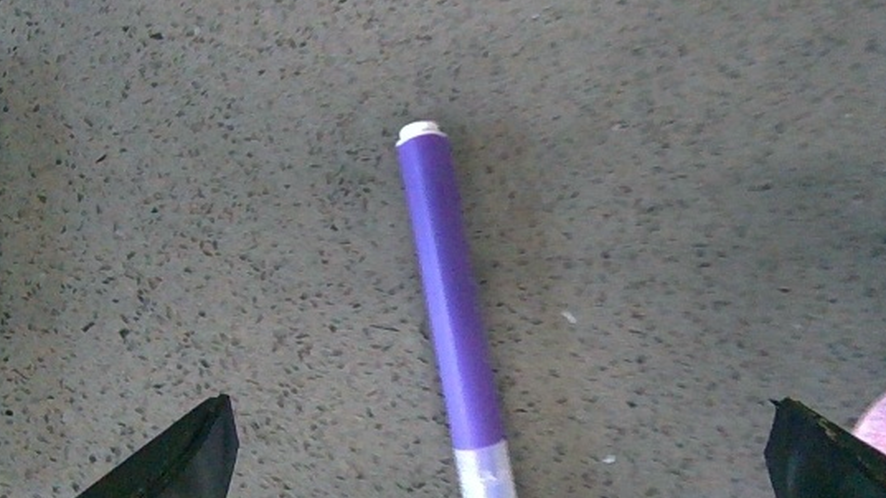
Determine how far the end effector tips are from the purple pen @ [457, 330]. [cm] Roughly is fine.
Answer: 8
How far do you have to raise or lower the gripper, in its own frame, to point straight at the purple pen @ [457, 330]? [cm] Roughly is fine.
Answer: down: 3
